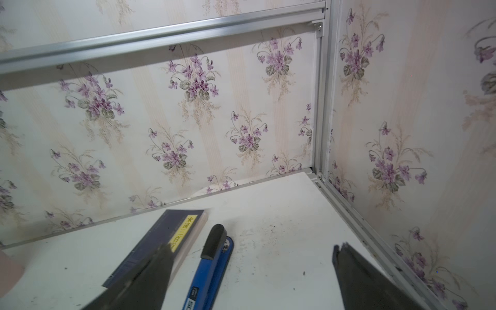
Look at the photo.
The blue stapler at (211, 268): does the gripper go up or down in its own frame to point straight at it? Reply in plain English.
In the tool frame, pointing straight at the blue stapler at (211, 268) requires the gripper to move down.
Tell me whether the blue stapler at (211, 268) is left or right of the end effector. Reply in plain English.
Relative to my fingers, the blue stapler at (211, 268) is on my left.
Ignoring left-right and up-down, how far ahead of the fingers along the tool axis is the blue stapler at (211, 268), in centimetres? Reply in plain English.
The approach-axis offset between the TCP and the blue stapler at (211, 268) is 13 cm.
